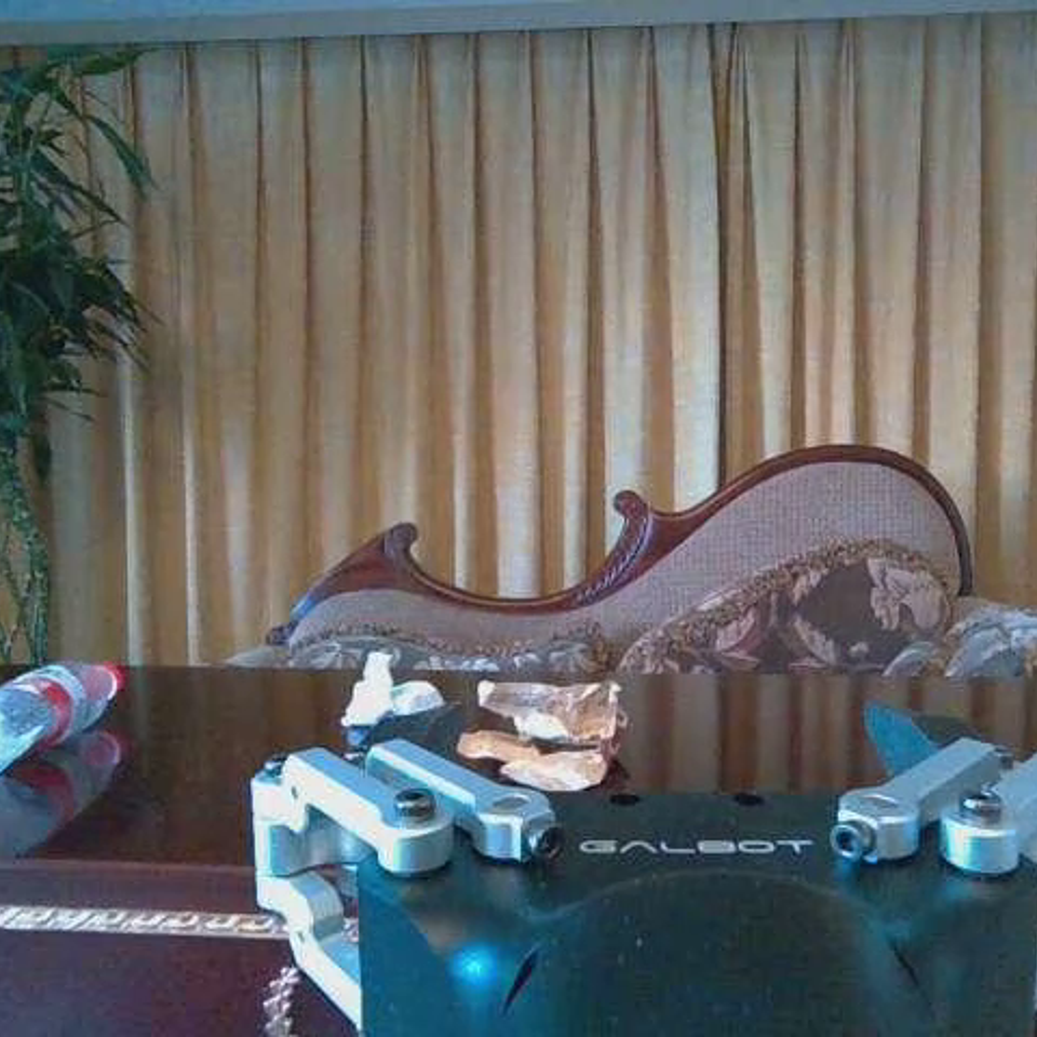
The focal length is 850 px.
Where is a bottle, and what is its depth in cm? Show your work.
Location: (42, 707)
Edges: (11, 680), (39, 746)
Apparent size = √((39 - 11)² + (746 - 680)²) = 72 px
Real size ≈ 5.3 cm
Distance = focal length × real size / apparent size = 850 × 5.3 / 72 = 62.6 cm
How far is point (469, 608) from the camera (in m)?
2.06
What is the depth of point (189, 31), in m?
2.48
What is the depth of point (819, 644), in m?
1.73
